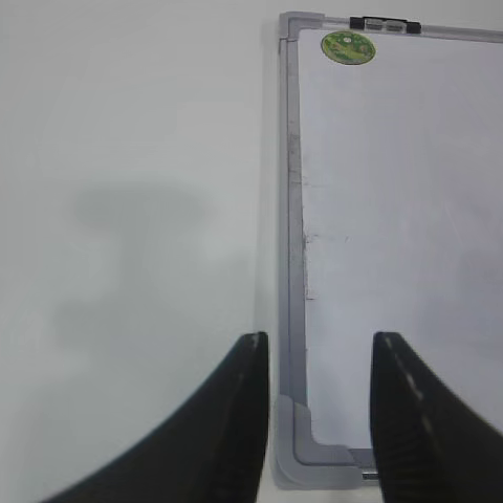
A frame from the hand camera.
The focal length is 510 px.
After a 7 in push forward along its pointing axis, is the end effector still shy of the round green sticker? Write 1 for yes and 0 for no. Answer: 1
left shift needed to align gripper with the round green sticker? Write 1 for yes and 0 for no. Answer: 0
